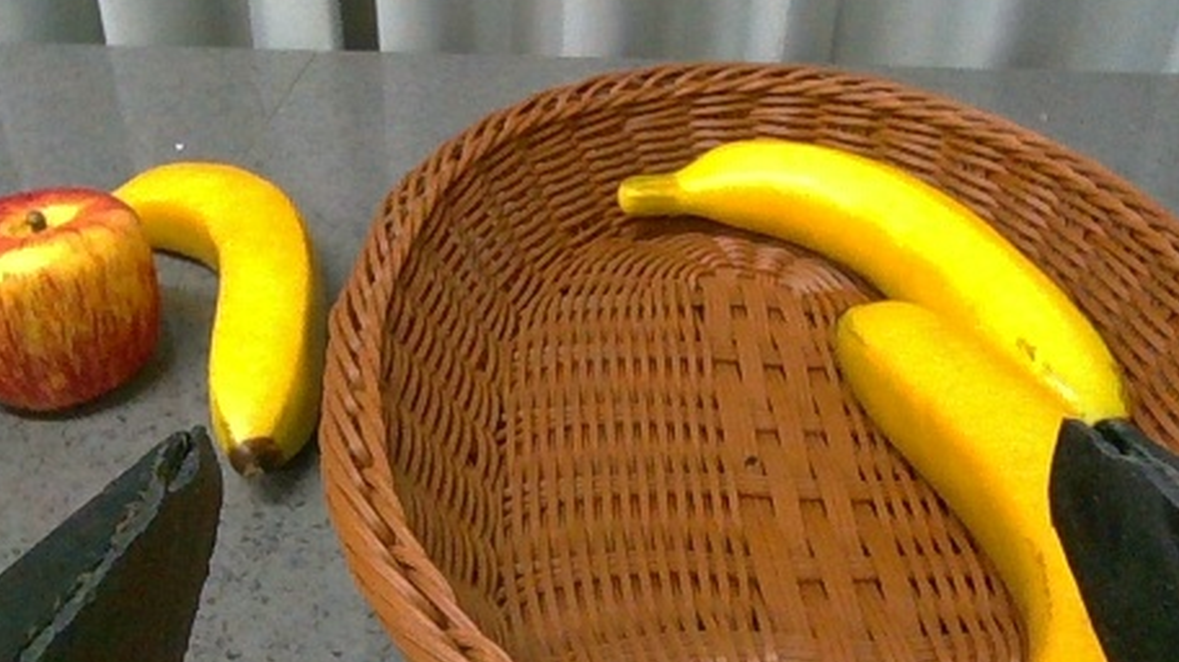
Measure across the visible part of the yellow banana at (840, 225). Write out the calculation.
True size ≈ 15.8 cm
Edges: (696, 160), (1102, 343)
Apparent size = sqrt((1102 - 696)^2 + (343 - 160)^2) = 445 px
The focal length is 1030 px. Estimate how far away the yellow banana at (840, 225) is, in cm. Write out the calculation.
Depth = focal length * true size / apparent size = 1030 * 15.8 / 445 = 36.6 cm
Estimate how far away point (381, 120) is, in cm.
54.9
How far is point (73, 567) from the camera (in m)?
0.077
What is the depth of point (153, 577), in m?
0.085
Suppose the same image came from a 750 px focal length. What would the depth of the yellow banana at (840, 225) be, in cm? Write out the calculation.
Depth = focal length * true size / apparent size = 750 * 15.8 / 445 = 26.6 cm
